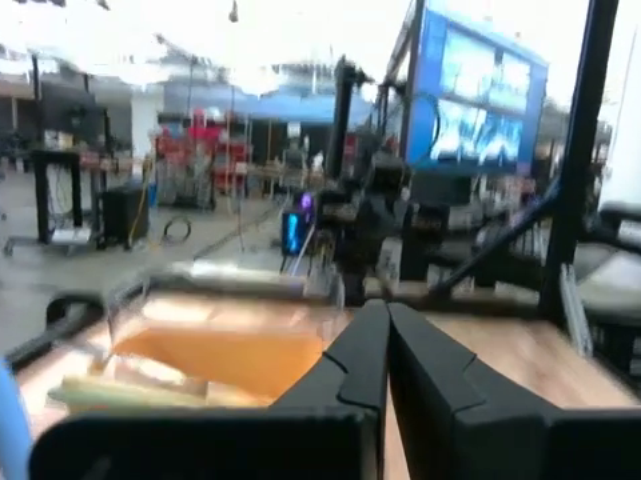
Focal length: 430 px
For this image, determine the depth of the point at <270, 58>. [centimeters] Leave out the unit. 384.4
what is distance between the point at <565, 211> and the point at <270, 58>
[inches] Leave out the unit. 141.7
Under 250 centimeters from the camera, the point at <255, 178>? No.
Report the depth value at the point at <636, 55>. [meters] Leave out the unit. 2.761
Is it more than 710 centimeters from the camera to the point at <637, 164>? No.
